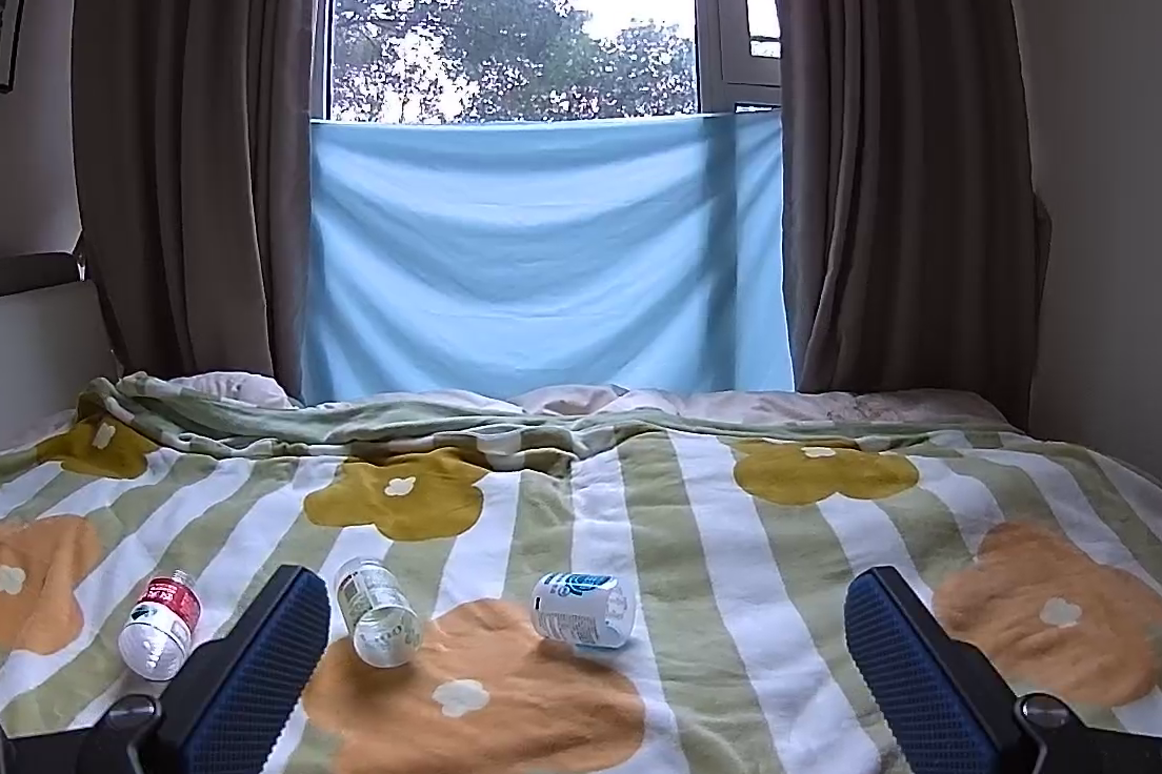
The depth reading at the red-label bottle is 45.8 centimeters.
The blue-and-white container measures 9.0 centimeters across.
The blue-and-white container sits 51.8 centimeters from the camera.
